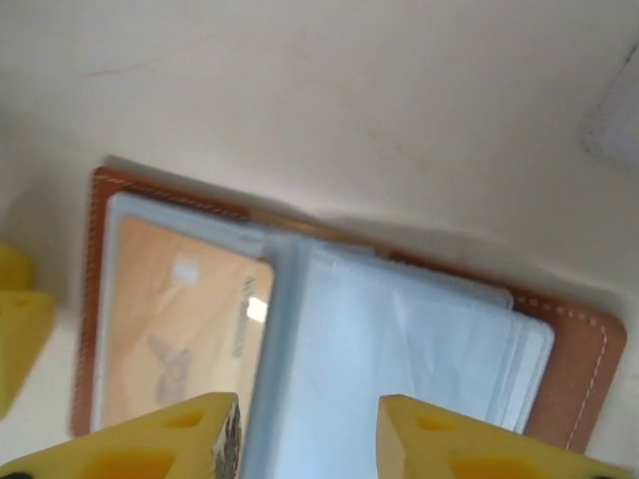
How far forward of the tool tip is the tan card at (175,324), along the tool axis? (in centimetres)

6.8

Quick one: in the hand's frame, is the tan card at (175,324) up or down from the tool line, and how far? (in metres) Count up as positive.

-0.031

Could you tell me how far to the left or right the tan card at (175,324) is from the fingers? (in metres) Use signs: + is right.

-0.042

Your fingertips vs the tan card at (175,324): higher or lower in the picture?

lower

